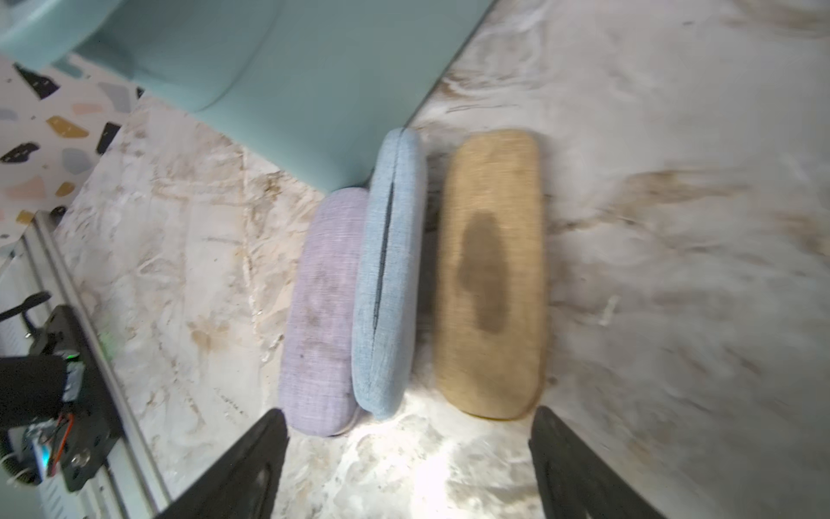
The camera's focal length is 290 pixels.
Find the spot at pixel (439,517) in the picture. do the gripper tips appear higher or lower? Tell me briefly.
The gripper tips are higher in the picture.
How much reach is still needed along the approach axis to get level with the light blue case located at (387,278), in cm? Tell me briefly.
About 6.9 cm.
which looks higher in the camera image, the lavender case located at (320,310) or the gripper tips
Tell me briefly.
The lavender case located at (320,310) is higher in the camera image.
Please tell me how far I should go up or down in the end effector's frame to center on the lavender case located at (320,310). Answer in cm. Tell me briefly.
You'd move 2.7 cm down.
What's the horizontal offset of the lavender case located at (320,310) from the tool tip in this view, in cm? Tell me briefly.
About 5.9 cm left.
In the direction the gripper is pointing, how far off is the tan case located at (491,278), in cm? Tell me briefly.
The tan case located at (491,278): 7.4 cm.
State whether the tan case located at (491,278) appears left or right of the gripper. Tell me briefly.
For the tan case located at (491,278), it's right.
